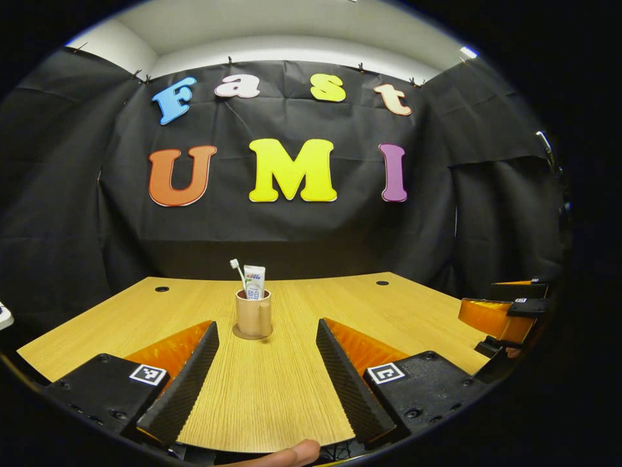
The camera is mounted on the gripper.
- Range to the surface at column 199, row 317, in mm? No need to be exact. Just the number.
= 405
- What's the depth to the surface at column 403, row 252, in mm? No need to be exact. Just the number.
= 897
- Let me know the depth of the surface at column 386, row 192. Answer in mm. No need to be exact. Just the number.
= 826
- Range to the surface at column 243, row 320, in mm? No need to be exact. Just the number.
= 367
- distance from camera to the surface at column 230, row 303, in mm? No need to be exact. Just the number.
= 525
